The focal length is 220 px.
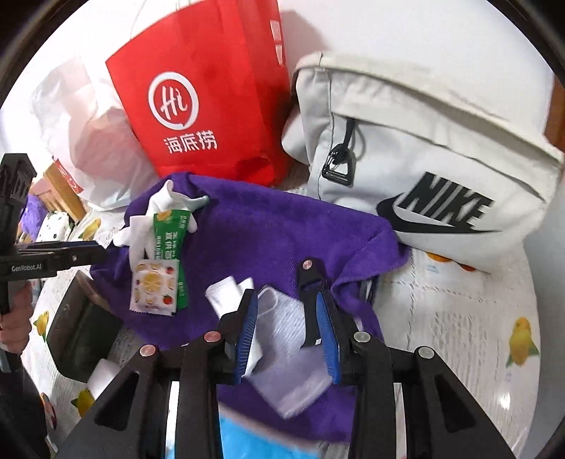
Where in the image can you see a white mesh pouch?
(286,332)

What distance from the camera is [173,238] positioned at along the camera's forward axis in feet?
0.776

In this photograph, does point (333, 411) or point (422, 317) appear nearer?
point (333, 411)

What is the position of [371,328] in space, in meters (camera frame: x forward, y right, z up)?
(0.143, 0.062, -0.065)

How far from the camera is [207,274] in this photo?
226mm

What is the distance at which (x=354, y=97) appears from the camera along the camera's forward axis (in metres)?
0.151

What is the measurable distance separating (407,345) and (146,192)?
1.291 feet

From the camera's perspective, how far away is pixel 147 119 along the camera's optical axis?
229 mm

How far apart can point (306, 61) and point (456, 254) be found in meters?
0.248

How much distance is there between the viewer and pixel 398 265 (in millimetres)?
182

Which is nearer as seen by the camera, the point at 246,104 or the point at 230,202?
the point at 246,104

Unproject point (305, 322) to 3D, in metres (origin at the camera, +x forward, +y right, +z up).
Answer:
(0.176, 0.016, -0.070)

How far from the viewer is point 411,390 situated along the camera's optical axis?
55 mm

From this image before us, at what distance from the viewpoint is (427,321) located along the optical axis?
0.553 feet

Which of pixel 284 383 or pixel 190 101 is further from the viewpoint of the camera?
pixel 190 101

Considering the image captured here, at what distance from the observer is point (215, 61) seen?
15.8 cm

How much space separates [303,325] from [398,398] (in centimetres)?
11.0

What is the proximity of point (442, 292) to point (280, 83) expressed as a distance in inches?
12.24
